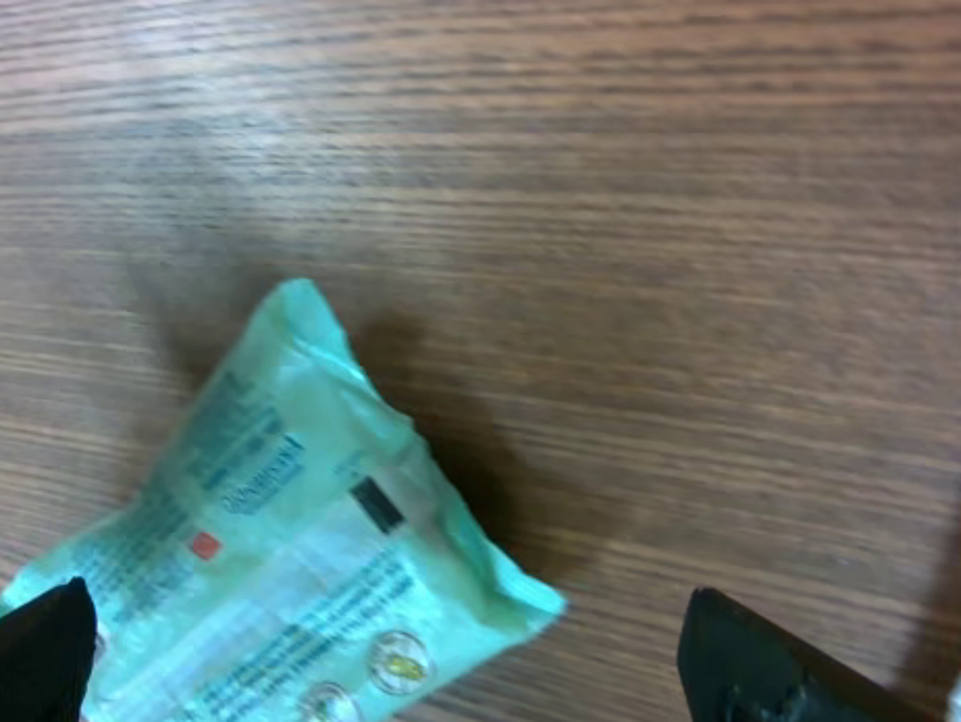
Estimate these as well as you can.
The green packet near (306, 589) lies at roughly 127mm from the camera.
To center on the green packet near (306, 589), the arm must translate left.
